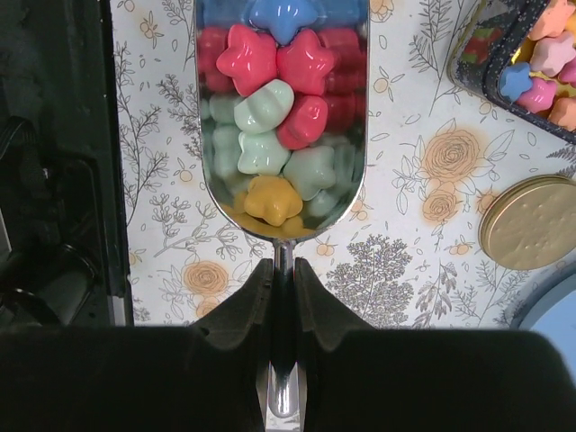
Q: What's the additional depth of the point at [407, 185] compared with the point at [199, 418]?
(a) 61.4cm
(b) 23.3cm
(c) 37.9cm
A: (b)
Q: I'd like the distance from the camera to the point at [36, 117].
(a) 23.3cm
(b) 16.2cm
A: (a)
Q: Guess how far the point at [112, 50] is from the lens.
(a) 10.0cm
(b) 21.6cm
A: (b)
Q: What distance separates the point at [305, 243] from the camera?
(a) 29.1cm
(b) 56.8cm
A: (a)
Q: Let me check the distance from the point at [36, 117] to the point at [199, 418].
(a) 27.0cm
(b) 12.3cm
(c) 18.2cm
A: (a)
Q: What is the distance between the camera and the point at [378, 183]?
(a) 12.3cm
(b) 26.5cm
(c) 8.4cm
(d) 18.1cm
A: (b)
